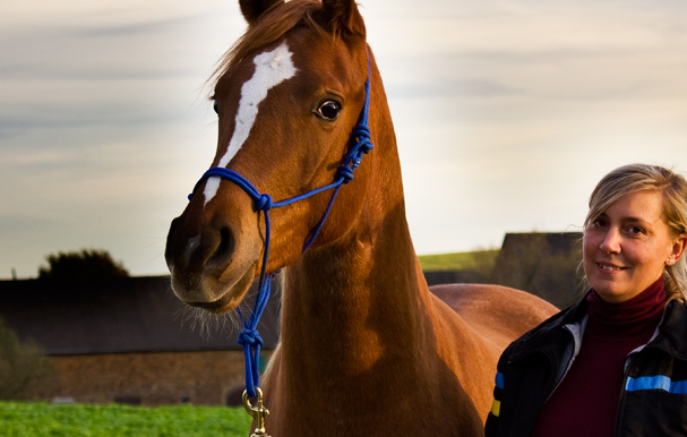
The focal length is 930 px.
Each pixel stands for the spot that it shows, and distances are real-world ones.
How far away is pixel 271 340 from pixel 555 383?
27.2m

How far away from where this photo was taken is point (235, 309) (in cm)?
249

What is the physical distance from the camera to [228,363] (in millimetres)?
41857

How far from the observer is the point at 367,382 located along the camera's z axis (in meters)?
2.80

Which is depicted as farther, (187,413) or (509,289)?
(187,413)

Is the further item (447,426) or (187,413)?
(187,413)

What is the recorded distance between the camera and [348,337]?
279cm

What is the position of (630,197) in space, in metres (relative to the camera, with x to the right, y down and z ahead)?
(0.76, -0.06, 2.43)

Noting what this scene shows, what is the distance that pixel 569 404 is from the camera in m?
2.40

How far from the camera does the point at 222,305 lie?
2.32 metres

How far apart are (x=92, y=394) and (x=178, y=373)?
152 inches

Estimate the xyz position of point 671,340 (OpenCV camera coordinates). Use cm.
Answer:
(83, 31, 229)

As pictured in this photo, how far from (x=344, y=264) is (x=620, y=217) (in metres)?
0.83

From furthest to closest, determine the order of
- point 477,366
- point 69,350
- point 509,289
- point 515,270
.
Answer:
point 69,350, point 515,270, point 509,289, point 477,366

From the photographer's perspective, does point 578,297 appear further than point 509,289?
No

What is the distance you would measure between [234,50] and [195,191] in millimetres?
551

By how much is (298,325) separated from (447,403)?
55cm

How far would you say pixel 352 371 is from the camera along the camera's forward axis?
280 cm

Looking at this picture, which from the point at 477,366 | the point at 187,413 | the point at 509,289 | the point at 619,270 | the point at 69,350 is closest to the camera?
the point at 619,270

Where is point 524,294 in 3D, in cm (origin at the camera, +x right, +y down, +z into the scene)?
(122, 51, 616)

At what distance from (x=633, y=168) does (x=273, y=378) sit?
5.62 ft

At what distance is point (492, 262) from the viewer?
1402 inches

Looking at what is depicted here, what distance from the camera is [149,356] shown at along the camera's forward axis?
138 ft
